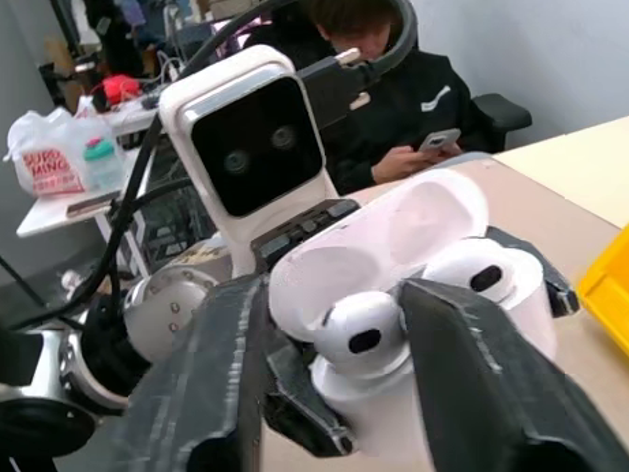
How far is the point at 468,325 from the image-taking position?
74mm

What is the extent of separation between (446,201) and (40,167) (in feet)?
4.722

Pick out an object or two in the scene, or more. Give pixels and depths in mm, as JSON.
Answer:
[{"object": "tiny glossy white earbud", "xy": [358, 333], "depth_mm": 113}]

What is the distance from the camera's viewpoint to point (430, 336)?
84 millimetres

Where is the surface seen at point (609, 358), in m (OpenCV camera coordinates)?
(0.193, 0.080, 0.354)

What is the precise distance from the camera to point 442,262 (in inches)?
4.52

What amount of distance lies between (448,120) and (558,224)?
73.4cm

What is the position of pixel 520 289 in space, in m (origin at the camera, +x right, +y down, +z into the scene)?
(0.045, 0.012, 0.119)

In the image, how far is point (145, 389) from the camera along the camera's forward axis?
0.063m

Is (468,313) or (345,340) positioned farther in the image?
(345,340)

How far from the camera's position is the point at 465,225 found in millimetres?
119

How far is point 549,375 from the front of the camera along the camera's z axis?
0.067 m

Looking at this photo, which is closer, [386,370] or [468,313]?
[468,313]

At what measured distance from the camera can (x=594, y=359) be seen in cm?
35.6

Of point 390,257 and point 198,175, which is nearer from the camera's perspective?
point 390,257

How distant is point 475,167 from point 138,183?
0.561 meters

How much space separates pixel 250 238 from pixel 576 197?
1.597ft

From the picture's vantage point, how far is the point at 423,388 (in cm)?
8.5
